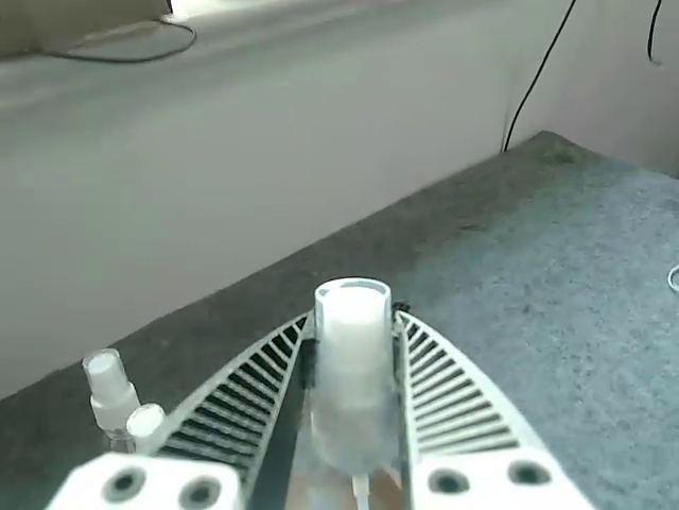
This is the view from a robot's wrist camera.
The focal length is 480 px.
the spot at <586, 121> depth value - 76.3 cm
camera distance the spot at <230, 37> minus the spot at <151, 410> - 15.5 cm
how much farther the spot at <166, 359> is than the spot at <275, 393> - 33.2 cm
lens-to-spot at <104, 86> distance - 35.6 cm
